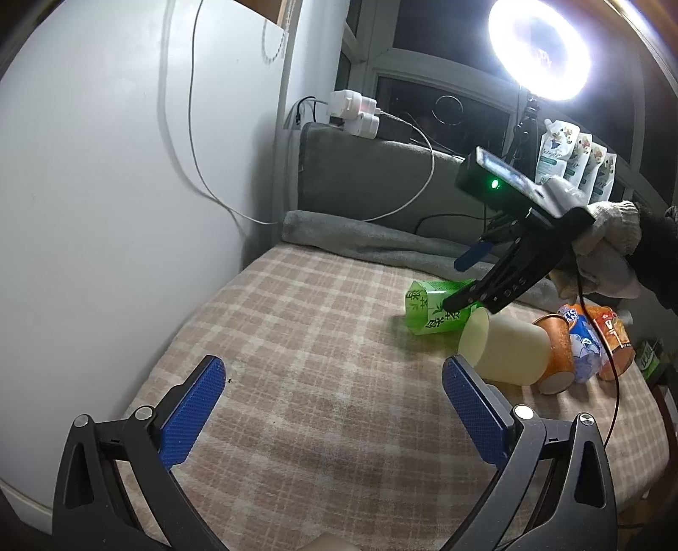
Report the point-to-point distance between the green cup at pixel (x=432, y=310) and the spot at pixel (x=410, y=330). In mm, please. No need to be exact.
Best guess: 48 millimetres.
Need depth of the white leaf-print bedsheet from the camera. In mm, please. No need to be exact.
The camera can't see the white leaf-print bedsheet from here.
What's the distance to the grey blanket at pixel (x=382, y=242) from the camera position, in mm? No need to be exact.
I'd estimate 412 millimetres.
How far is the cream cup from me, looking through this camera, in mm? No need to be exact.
205 millimetres.
